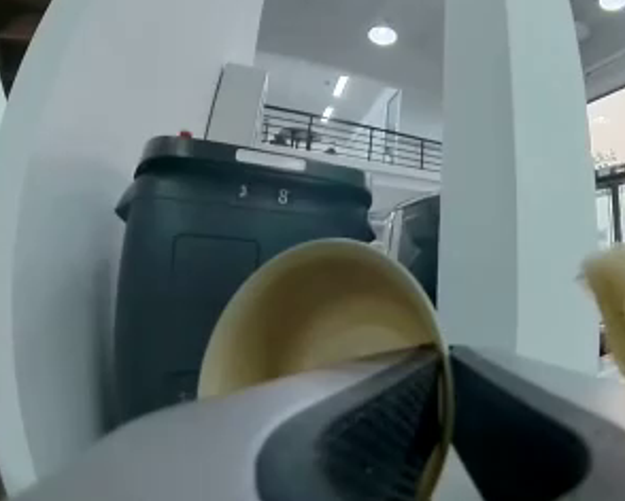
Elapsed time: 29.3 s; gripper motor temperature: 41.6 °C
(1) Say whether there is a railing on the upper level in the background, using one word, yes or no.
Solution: Yes
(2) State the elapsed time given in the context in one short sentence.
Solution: The elapsed time is 29.3 s.
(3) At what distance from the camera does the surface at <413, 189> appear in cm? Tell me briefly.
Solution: 530.2 centimetres from the camera.
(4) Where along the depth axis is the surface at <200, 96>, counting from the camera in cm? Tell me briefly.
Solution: 147.8 centimetres or so.
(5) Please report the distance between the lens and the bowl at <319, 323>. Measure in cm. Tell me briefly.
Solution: Around 15.1 centimetres.
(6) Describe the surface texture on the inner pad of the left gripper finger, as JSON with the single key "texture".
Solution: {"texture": "ridged"}
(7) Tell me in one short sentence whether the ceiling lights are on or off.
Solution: The ceiling lights are on.
